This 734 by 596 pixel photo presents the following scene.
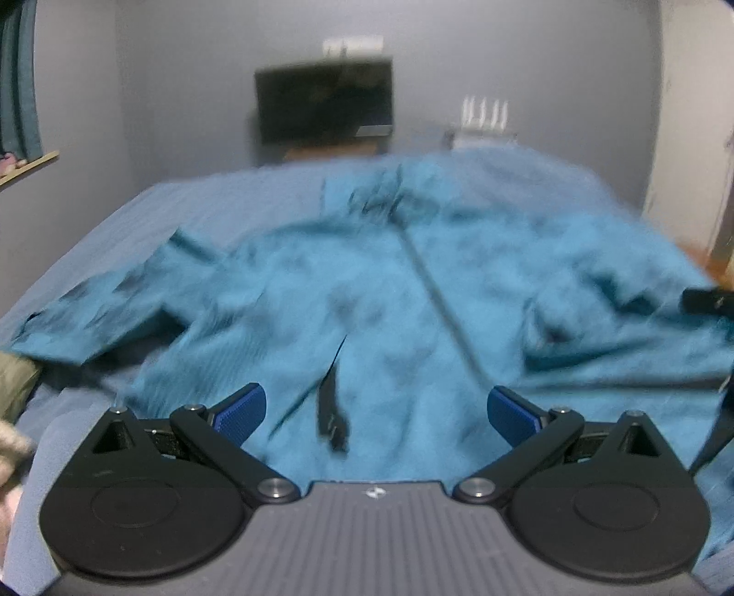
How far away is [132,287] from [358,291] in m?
0.39

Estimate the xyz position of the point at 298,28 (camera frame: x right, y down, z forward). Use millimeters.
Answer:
(-465, -1783, 1586)

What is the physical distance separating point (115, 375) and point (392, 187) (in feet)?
2.23

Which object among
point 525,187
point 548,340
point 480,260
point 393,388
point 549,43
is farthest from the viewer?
point 549,43

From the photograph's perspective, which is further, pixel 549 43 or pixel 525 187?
pixel 549 43

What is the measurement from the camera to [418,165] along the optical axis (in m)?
0.81

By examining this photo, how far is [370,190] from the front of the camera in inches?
29.93

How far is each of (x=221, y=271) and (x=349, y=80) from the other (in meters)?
1.76

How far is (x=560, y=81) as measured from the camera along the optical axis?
1.71 m

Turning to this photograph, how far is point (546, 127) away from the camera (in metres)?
1.92

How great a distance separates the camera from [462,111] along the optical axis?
1902 mm

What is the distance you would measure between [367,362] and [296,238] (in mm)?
339

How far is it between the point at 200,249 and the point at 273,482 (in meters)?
0.52

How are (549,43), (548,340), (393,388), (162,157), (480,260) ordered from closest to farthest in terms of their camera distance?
1. (393,388)
2. (548,340)
3. (480,260)
4. (549,43)
5. (162,157)

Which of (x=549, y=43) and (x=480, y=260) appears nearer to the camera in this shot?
(x=480, y=260)

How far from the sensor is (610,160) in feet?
6.58

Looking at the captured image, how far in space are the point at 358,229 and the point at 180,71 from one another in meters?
2.24

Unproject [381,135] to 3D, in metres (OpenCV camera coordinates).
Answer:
(0.064, -1.053, 1.891)

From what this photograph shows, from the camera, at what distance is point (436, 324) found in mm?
446

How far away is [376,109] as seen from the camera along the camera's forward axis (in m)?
1.79

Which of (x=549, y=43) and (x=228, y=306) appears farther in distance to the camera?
(x=549, y=43)

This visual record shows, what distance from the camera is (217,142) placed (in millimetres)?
2001

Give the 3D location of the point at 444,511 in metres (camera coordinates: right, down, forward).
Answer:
(0.014, 0.038, 0.055)
